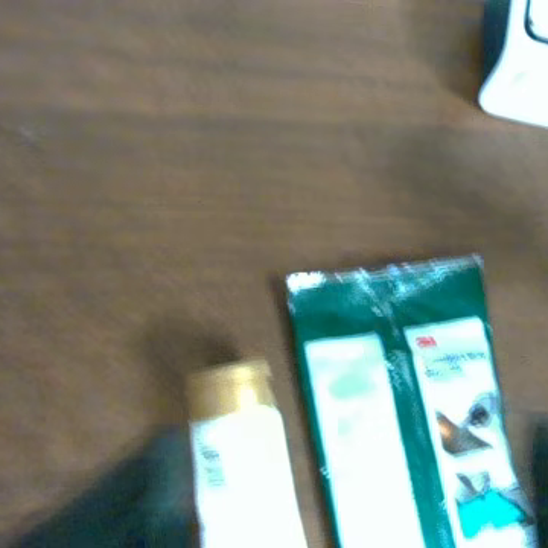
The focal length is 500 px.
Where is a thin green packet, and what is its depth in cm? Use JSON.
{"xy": [404, 402], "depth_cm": 32.2}
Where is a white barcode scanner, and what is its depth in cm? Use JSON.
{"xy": [545, 35], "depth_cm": 38.3}
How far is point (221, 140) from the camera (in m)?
0.360
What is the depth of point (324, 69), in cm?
40.3
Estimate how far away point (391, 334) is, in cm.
33.3
